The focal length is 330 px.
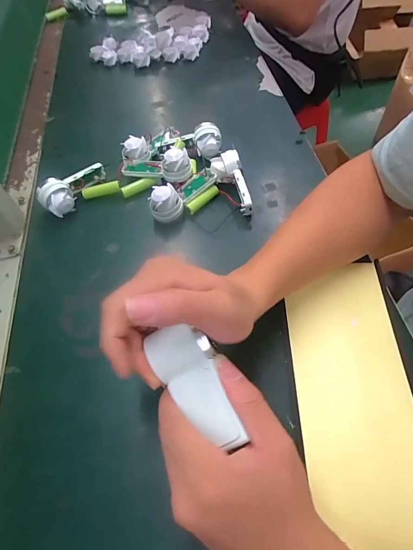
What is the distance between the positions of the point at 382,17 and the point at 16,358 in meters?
2.168

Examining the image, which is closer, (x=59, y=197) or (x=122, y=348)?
(x=122, y=348)

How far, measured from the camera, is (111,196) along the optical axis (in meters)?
0.434

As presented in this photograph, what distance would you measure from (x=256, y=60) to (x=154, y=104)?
214mm

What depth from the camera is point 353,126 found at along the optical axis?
1575 mm

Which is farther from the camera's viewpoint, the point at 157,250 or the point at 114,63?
the point at 114,63

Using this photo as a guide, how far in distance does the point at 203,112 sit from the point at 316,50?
45.1cm

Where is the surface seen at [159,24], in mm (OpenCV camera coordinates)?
(-100, -535, 703)

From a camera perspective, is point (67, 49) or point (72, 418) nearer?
point (72, 418)

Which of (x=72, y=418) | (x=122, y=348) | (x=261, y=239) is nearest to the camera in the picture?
(x=122, y=348)

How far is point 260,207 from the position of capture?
41.8 centimetres

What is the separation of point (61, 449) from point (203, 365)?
164 millimetres

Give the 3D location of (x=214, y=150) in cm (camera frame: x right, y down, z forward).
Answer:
(1.1, -17.2, 45.4)

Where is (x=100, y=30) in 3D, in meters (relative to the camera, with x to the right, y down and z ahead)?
(-0.231, -0.534, 0.720)

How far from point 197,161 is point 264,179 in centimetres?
9.8

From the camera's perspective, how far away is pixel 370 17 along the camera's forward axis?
160.6 centimetres

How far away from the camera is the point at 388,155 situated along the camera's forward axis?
0.300 meters

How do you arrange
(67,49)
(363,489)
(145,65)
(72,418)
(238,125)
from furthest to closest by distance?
1. (67,49)
2. (145,65)
3. (238,125)
4. (72,418)
5. (363,489)

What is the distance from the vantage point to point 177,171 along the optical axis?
0.415 metres

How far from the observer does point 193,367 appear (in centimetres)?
22.8

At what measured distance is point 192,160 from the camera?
45.6 centimetres

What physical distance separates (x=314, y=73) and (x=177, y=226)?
2.271 ft

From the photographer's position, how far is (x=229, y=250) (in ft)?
1.305
